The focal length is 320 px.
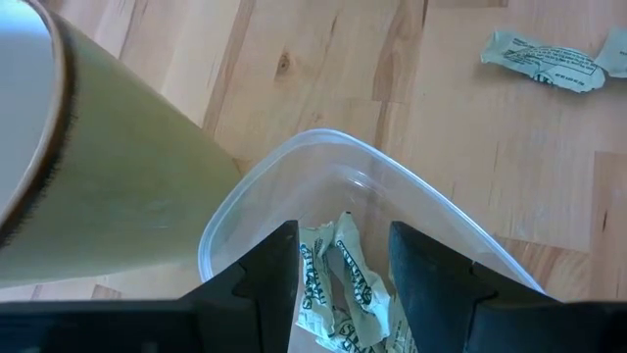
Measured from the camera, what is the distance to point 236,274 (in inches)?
2.68

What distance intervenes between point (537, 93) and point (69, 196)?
0.658ft

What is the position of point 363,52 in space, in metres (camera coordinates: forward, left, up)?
(0.192, -0.029, 0.078)

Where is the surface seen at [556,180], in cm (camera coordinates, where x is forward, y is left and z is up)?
(14.8, -11.4, 0.0)

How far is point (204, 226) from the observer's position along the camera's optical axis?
0.15m

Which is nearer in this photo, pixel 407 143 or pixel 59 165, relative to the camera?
pixel 59 165

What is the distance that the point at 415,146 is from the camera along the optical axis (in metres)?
0.17

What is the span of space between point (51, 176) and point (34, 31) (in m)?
0.05

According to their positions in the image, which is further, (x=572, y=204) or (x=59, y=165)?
(x=572, y=204)

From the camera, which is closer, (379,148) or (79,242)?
(79,242)

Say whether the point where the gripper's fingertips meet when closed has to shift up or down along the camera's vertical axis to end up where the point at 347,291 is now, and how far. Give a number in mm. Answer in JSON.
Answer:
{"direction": "down", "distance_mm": 33}

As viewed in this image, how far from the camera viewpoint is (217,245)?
0.15 m

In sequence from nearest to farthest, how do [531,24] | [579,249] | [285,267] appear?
[285,267] < [579,249] < [531,24]

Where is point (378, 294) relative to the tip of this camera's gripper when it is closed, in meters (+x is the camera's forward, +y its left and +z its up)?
(0.030, -0.017, -0.031)

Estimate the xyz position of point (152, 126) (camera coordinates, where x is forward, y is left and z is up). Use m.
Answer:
(0.111, 0.058, 0.019)

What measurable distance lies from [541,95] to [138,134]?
0.601 ft

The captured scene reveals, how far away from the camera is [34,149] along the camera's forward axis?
78 mm

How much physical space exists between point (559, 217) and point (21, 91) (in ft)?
0.68

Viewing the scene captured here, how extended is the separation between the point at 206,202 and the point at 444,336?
11.6cm

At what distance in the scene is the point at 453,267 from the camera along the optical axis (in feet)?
0.23

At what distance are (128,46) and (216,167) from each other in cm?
16.6

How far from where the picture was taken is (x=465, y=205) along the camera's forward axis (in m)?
0.16

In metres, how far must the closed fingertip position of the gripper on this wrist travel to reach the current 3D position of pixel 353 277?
0.04

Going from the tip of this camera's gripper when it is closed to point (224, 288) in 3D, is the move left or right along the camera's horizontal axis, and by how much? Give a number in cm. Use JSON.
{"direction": "left", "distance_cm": 2.8}

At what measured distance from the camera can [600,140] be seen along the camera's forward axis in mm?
148

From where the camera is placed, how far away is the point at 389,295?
15.1cm

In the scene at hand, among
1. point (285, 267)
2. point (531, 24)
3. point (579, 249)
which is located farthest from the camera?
point (531, 24)
